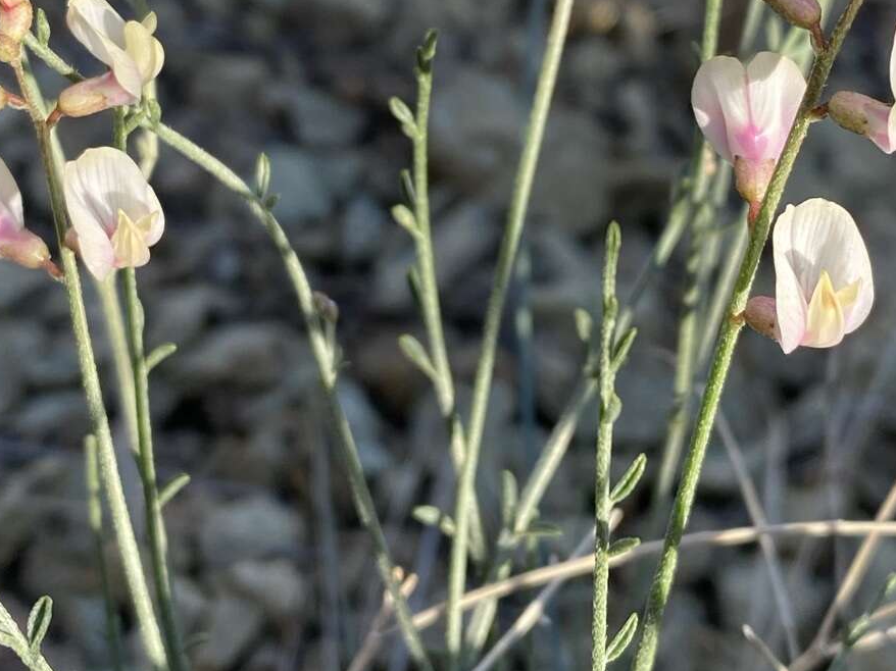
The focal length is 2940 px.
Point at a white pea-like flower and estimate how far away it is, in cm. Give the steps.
Pixel: (748, 114)
Edges: (748, 62), (752, 206)
Apparent size = sqrt((752 - 748)**2 + (206 - 62)**2) = 144 px
Physical size ~ 1.4 cm
Distance = focal length * physical size / apparent size = 2940 * 1.4 / 144 = 28.6 cm
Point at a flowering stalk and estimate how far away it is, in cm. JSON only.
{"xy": [708, 413], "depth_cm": 28.8}
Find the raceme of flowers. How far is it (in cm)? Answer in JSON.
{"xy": [784, 91], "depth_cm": 28.7}
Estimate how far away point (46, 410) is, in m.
0.523
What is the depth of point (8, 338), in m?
0.542
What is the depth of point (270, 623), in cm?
48.3
